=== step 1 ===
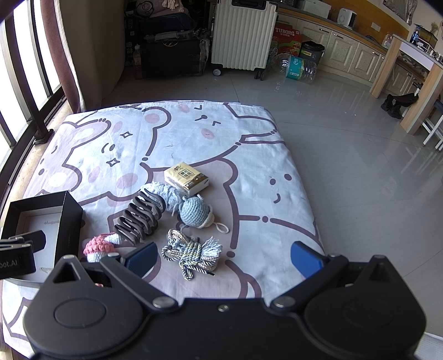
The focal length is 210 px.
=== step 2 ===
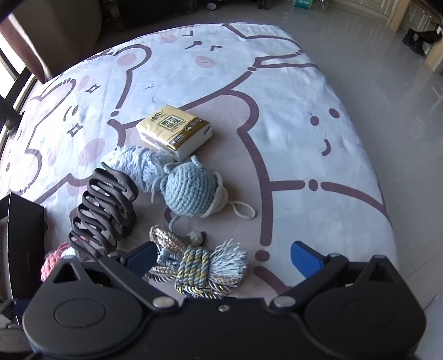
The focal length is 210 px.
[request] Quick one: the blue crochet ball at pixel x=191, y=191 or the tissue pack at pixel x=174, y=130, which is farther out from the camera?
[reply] tissue pack
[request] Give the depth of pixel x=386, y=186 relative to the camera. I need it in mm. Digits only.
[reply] 400
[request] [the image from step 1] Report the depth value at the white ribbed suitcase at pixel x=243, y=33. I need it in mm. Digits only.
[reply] 903
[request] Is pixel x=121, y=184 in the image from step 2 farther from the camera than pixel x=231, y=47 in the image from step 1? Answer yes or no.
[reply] no
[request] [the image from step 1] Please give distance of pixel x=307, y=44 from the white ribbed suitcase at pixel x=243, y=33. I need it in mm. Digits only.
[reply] 625
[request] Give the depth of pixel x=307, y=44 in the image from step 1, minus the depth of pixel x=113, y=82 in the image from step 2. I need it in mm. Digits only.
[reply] 876
